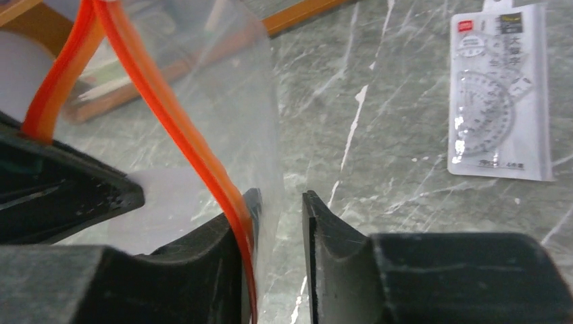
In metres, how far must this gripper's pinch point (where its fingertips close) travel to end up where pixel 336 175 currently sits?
0.178

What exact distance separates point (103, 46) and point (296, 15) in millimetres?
276

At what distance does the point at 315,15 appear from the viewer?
37.1 cm

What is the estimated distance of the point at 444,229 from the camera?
27.4cm

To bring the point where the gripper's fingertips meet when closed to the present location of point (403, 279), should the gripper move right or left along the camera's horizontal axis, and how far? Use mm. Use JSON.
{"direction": "right", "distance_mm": 18}

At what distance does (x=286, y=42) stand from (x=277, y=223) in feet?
0.748

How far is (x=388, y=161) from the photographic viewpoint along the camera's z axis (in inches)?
11.94

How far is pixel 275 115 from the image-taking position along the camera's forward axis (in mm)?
358

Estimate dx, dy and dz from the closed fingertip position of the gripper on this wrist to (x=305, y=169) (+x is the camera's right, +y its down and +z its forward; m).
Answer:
(0.021, -0.009, 0.182)

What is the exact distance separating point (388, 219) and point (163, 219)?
276mm

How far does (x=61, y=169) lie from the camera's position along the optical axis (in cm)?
13.0

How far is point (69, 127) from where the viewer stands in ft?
1.565

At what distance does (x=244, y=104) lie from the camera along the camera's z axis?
1.213ft

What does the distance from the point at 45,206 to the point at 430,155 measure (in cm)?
29.8

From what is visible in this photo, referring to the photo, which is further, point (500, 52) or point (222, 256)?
point (500, 52)

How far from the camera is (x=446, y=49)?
30.9 cm

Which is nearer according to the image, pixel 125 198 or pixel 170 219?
pixel 125 198

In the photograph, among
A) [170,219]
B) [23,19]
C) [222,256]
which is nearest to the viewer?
[222,256]

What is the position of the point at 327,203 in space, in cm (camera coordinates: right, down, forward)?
(3.8, 4.6, 31.5)

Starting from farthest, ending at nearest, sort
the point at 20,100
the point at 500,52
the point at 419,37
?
1. the point at 20,100
2. the point at 419,37
3. the point at 500,52

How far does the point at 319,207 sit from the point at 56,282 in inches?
3.55

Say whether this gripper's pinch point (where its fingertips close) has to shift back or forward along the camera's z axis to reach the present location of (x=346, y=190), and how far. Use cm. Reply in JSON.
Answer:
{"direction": "forward", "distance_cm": 16.2}

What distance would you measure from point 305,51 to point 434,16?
15.0cm

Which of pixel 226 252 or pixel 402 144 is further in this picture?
pixel 402 144

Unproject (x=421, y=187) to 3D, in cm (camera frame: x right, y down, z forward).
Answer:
(12.8, 2.7, 28.8)

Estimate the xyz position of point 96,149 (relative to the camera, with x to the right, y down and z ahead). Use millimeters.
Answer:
(-300, -17, 446)

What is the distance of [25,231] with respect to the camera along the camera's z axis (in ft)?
0.414
